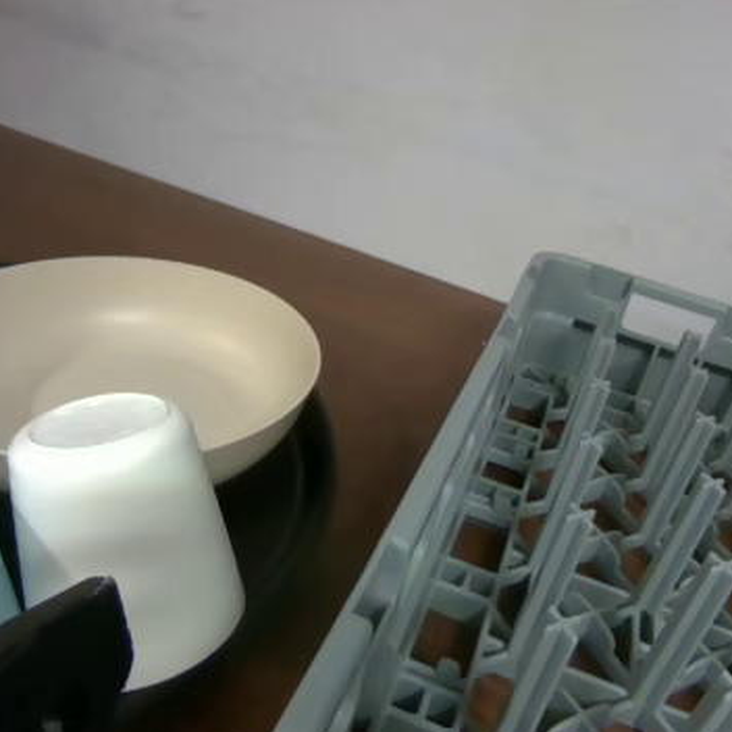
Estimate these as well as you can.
L/R of the white cup w.r.t. gripper: left
the white cup along-axis offset from the jaw tips: 4.1 in
